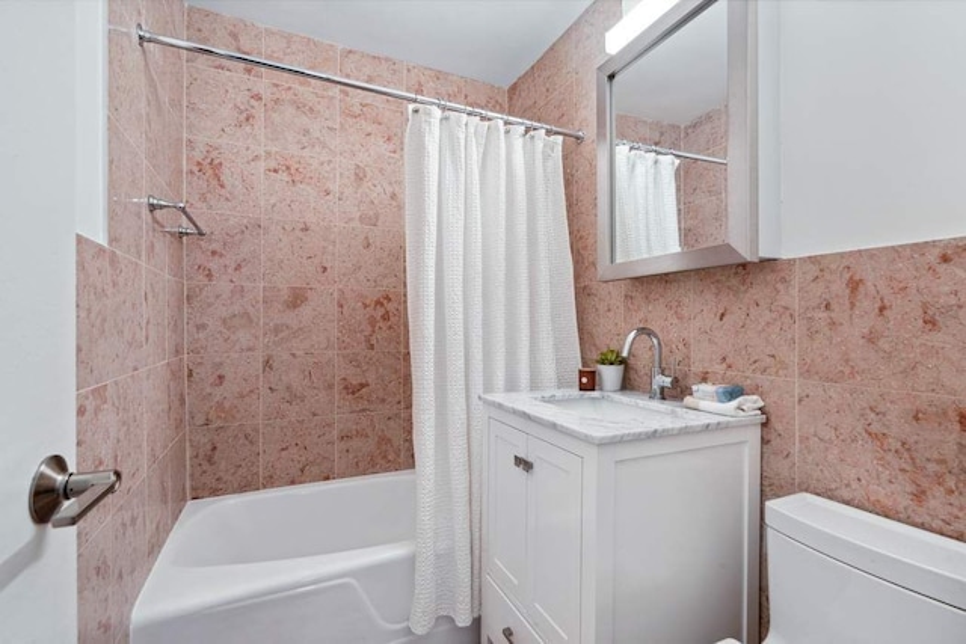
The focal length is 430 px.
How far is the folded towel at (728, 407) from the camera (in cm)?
111.8
